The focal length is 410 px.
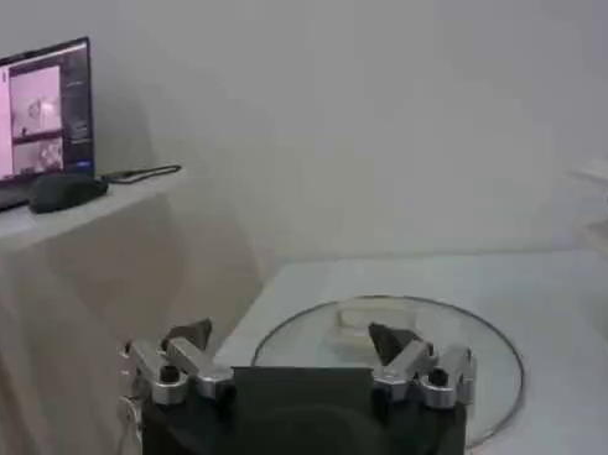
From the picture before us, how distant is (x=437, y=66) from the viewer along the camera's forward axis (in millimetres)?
654

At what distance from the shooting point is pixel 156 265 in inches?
35.97

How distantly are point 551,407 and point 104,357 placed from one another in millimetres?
1038

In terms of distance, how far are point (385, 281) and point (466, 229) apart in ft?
0.575

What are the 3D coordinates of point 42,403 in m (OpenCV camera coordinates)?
(-0.815, 0.551, 1.204)

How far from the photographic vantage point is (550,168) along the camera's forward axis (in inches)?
25.87

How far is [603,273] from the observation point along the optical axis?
0.584 meters

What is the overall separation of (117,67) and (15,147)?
24.9 centimetres

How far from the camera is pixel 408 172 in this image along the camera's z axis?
712 millimetres

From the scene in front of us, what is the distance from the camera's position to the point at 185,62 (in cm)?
75.3

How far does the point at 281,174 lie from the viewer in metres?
0.771

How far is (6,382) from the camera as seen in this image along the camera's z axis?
1.229 meters

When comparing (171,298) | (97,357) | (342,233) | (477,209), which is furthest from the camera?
(97,357)

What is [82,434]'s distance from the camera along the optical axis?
3.893ft

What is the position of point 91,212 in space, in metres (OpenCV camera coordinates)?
(-0.249, -0.018, 0.458)

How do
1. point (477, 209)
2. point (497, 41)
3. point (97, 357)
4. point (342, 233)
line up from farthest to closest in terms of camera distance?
1. point (97, 357)
2. point (342, 233)
3. point (477, 209)
4. point (497, 41)

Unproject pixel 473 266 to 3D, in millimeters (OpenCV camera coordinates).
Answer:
(265, 62, 664)

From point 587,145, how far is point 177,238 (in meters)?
0.750

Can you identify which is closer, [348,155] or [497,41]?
[497,41]

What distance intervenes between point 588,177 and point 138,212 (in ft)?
2.637

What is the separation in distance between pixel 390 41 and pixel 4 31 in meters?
0.820

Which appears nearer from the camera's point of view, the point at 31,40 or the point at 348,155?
the point at 348,155
